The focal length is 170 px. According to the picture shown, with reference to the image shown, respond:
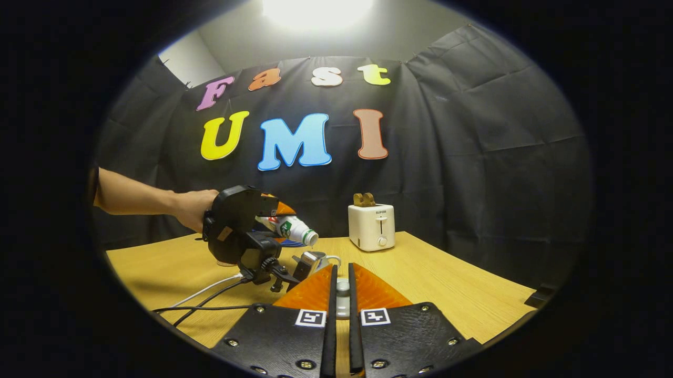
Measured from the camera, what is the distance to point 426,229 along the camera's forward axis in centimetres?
64.5

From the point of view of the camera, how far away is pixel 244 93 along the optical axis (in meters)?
0.772

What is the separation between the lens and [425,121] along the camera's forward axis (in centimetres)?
66.9

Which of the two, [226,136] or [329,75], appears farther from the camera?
[329,75]

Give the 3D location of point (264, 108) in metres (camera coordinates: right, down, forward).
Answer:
(-0.413, -0.538, 0.758)

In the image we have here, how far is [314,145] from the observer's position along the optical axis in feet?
2.429

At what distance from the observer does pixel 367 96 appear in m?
0.775

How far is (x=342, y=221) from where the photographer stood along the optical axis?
0.742 meters

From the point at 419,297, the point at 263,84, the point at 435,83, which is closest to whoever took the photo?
the point at 419,297

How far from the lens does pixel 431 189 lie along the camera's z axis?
642mm

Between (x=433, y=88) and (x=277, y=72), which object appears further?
(x=277, y=72)

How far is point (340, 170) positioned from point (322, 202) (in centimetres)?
18.2

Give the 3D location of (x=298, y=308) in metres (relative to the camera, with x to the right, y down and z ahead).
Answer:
(-0.023, 0.076, 0.074)

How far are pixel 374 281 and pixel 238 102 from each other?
1176 mm

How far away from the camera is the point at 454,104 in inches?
20.39

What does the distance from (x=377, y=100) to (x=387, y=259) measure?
87.0 centimetres

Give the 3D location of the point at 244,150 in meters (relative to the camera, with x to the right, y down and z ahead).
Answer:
(-0.472, -0.245, 0.726)

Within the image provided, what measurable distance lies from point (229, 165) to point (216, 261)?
0.550 metres

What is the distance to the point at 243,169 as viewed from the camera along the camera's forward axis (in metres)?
0.722

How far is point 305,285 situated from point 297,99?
964 mm

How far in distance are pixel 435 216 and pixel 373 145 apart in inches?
18.04

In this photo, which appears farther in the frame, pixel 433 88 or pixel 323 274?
pixel 433 88

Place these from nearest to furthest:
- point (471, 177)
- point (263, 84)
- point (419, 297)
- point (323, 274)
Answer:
point (323, 274), point (419, 297), point (471, 177), point (263, 84)
